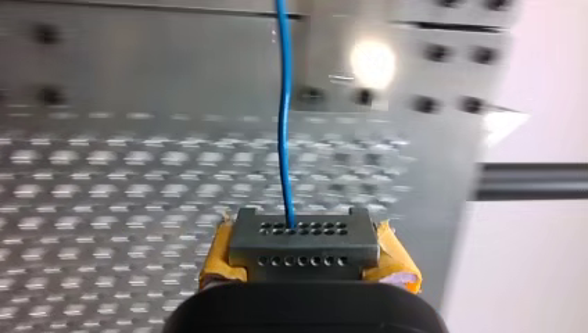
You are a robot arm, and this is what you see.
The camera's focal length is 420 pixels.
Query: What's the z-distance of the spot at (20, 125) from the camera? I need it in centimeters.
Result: The spot at (20, 125) sits 22cm from the camera.
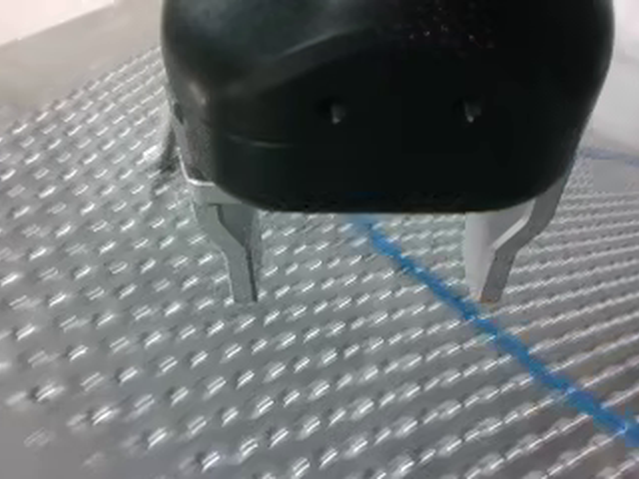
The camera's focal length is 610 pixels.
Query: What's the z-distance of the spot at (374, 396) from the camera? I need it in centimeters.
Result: The spot at (374, 396) sits 26cm from the camera.
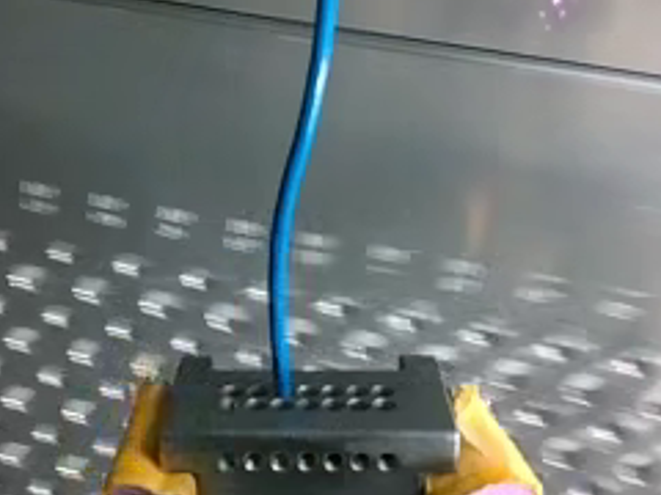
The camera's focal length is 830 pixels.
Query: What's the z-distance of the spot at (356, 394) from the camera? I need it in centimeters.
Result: The spot at (356, 394) sits 12cm from the camera.
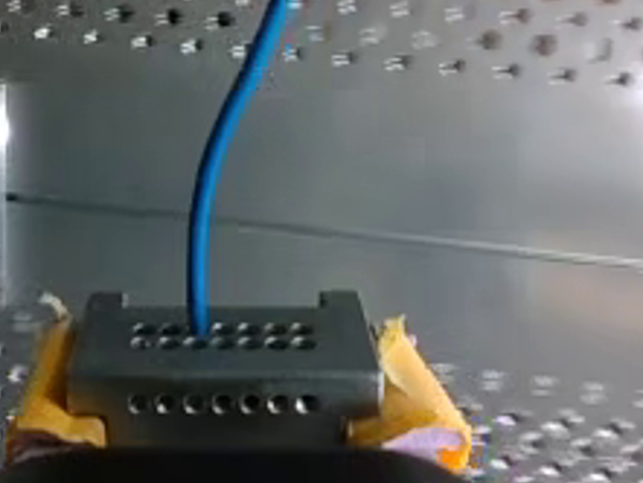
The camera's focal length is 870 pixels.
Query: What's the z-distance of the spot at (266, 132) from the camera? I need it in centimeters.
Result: The spot at (266, 132) sits 35cm from the camera.
